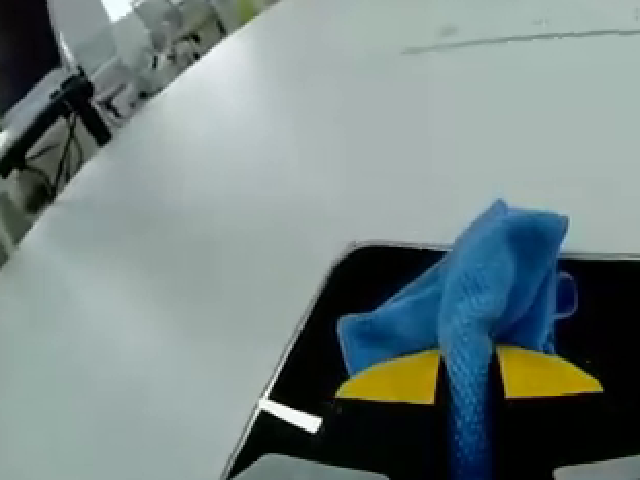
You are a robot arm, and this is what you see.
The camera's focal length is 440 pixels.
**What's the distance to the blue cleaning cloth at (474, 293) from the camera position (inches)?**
By my estimate, the blue cleaning cloth at (474, 293) is 4.3 in from the camera.

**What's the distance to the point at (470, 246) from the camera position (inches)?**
By my estimate, the point at (470, 246) is 4.7 in from the camera.

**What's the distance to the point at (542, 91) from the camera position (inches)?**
By my estimate, the point at (542, 91) is 8.4 in from the camera.

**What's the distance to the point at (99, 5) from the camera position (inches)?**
By my estimate, the point at (99, 5) is 148.2 in from the camera.

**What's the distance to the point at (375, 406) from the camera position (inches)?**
By my estimate, the point at (375, 406) is 3.4 in from the camera.

